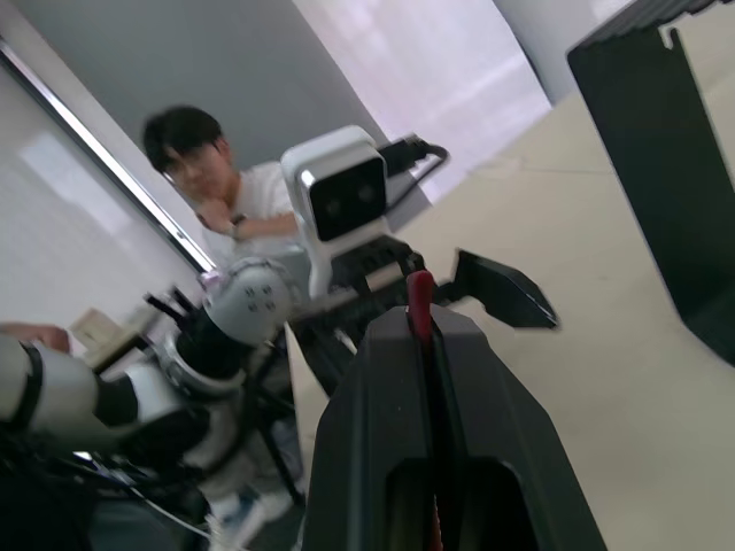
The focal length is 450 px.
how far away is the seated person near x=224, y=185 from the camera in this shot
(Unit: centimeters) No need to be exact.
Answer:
About 102 centimeters.
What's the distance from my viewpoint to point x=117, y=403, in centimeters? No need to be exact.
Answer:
32 centimeters, roughly.
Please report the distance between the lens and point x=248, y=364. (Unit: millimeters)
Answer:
Somewhere near 316 millimeters.
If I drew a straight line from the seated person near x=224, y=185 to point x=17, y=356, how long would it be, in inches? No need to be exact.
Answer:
approx 32 inches
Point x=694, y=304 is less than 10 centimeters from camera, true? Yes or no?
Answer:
No
